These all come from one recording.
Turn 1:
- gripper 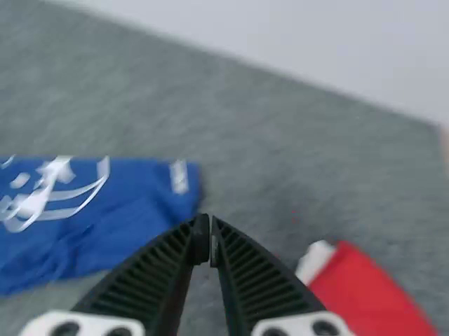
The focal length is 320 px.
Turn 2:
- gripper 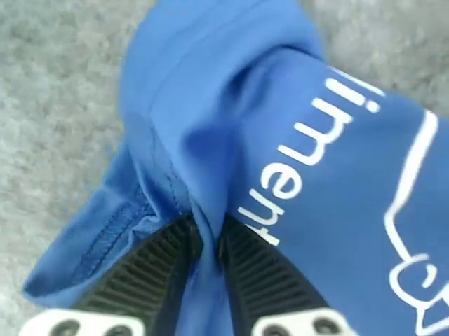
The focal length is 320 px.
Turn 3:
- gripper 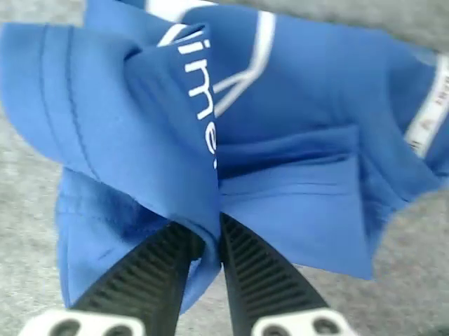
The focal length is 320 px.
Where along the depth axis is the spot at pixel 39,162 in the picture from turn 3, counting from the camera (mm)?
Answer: 184 millimetres
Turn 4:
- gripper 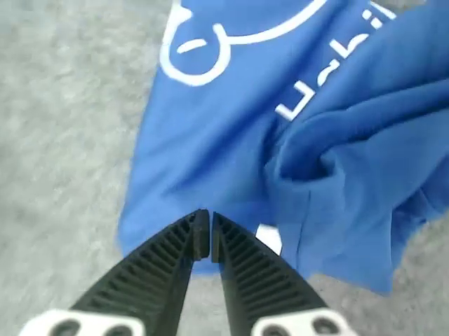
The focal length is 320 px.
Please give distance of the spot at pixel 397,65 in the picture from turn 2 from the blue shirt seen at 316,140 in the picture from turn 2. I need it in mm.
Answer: 32 millimetres
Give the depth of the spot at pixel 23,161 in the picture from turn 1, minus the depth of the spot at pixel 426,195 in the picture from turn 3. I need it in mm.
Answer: 161 millimetres
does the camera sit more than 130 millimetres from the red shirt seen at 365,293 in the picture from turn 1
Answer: yes
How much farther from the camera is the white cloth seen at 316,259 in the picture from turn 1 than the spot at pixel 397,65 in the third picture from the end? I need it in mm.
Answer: 249 millimetres
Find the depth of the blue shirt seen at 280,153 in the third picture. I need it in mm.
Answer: 159 millimetres
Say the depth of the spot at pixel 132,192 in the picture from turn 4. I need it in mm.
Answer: 168 millimetres
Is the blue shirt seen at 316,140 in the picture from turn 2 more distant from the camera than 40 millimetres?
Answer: yes
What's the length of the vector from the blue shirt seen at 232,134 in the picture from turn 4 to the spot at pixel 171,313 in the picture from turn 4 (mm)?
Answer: 87 millimetres
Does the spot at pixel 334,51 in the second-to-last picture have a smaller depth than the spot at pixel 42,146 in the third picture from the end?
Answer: no
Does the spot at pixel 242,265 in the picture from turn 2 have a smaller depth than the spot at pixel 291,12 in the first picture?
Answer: yes
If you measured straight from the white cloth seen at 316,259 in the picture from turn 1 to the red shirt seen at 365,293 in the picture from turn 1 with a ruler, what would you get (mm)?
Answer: 56 millimetres
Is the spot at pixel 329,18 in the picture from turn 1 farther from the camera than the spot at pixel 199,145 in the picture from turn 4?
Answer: yes
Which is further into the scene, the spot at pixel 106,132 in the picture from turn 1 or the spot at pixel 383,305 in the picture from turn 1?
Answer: the spot at pixel 106,132 in the picture from turn 1
